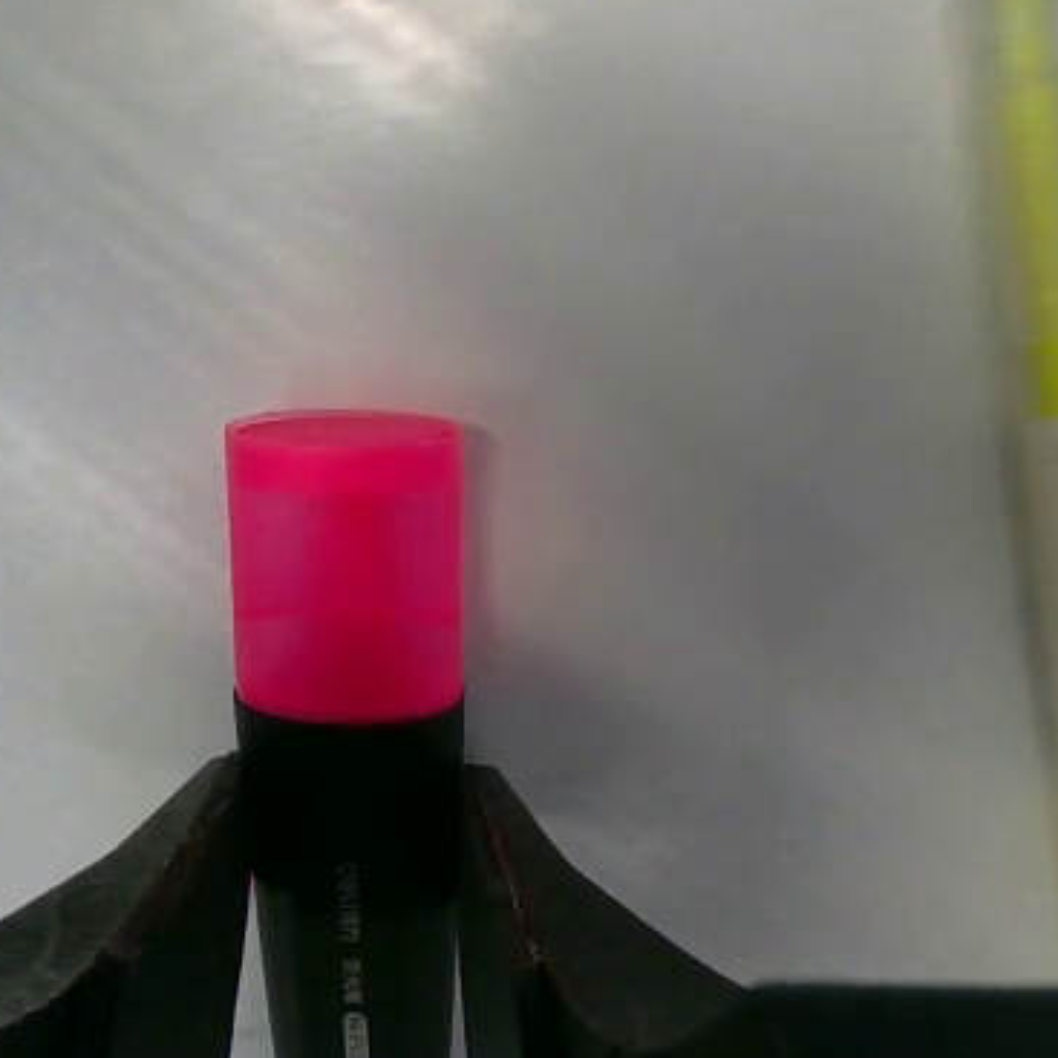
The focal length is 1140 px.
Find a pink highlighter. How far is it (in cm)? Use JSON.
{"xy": [344, 494], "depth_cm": 11.6}
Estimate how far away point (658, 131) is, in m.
0.118
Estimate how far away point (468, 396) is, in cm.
13.0
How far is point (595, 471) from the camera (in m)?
0.132
